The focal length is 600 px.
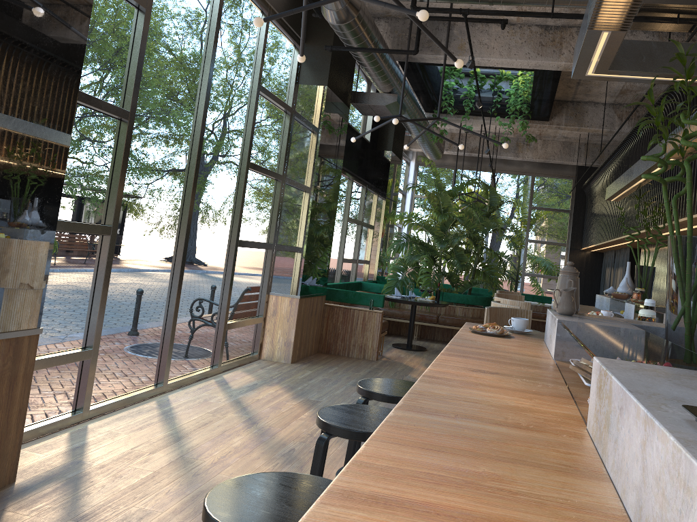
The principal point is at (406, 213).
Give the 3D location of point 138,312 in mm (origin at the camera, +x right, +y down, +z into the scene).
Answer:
(-2077, 775, 4694)

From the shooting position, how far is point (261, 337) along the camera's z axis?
6.99m

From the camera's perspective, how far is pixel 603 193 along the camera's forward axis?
11.6 m

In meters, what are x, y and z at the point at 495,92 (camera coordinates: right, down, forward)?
(1.56, -2.09, 10.53)

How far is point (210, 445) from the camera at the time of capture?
3.94 meters

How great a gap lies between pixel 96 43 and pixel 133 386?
8.50 feet

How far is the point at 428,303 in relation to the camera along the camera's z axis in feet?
28.8

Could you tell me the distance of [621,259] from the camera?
11454 mm

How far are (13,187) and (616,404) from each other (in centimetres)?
294

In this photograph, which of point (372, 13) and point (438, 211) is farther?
point (438, 211)

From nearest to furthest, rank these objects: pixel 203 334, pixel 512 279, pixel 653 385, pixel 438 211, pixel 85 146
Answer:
1. pixel 653 385
2. pixel 85 146
3. pixel 203 334
4. pixel 438 211
5. pixel 512 279

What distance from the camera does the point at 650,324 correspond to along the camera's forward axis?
2597 millimetres

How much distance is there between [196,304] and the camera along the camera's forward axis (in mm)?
5556

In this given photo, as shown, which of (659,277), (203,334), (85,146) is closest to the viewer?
(85,146)

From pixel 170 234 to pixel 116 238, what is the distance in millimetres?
780

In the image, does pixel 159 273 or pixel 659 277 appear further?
pixel 659 277

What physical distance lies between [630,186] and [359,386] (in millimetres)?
3948

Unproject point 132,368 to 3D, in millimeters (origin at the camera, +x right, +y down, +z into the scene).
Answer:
(-2124, 1213, 4694)

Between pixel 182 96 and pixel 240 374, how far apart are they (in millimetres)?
2822

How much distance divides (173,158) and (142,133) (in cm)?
47

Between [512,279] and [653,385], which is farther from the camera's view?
[512,279]

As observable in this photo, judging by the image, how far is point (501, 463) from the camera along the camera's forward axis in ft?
3.21

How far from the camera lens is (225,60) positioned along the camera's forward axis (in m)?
5.62
